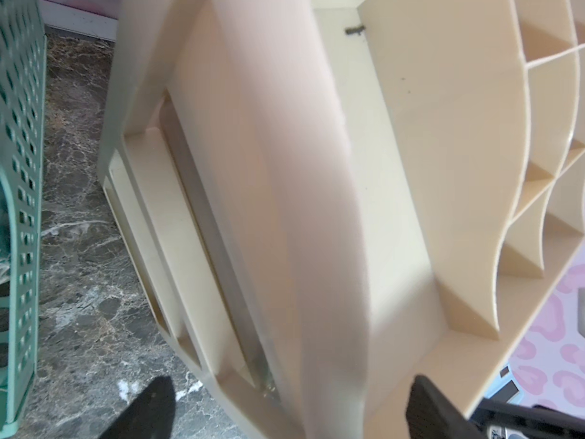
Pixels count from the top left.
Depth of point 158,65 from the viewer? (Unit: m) I'd estimate 0.084 m.
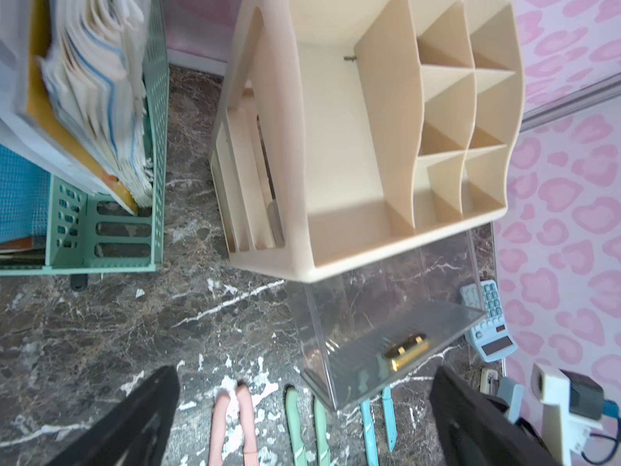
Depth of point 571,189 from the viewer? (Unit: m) I'd estimate 0.597 m.
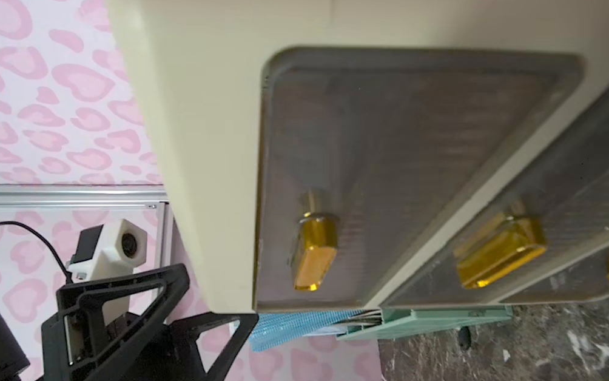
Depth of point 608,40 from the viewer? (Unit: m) I'd estimate 0.082 m.
